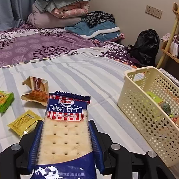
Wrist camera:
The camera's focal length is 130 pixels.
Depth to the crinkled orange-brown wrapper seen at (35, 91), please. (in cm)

29.0cm from the camera.

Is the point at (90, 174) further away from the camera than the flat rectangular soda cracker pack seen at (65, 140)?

No.

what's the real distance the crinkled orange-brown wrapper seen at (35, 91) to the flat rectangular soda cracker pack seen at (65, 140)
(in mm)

Approximately 231mm.

